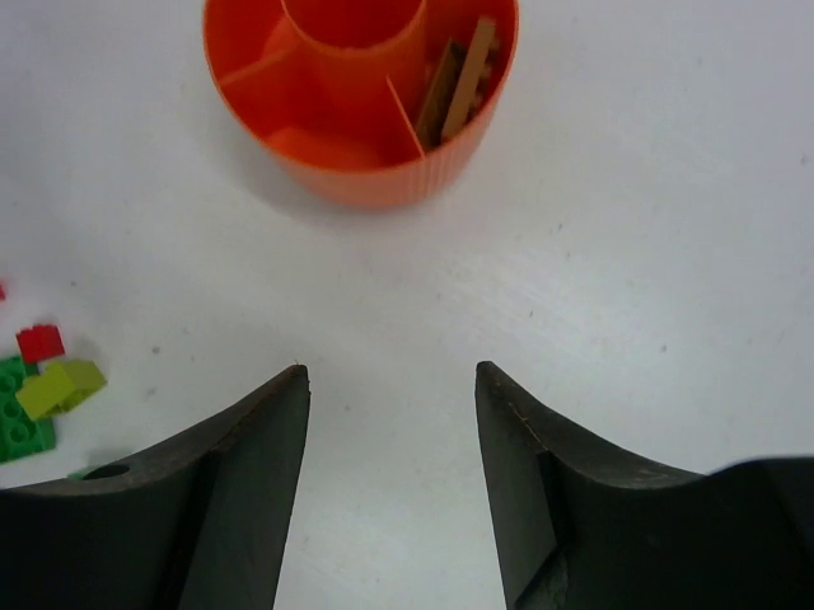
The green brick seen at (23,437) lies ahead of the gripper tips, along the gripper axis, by 6 centimetres.
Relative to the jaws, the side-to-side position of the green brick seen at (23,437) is 24 centimetres left.
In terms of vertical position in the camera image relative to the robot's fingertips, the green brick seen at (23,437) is further down.
